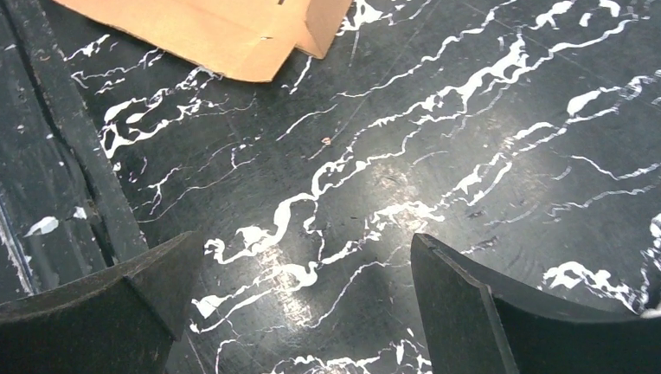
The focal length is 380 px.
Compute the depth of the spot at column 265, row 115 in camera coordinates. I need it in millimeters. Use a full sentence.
The z-distance from the camera to the spot at column 265, row 115 is 297 millimeters.
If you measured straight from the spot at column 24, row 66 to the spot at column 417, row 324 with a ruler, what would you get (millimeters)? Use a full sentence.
Going straight from the spot at column 24, row 66 to the spot at column 417, row 324 covers 397 millimeters.
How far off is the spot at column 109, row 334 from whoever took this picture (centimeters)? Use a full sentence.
From where the picture was taken, the spot at column 109, row 334 is about 8.3 centimeters away.
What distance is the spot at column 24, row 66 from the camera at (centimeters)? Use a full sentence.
Seen from the camera, the spot at column 24, row 66 lies at a depth of 32.8 centimeters.
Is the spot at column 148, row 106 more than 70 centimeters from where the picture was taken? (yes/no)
no
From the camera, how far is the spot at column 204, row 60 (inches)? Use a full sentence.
The spot at column 204, row 60 sits 11.5 inches from the camera.
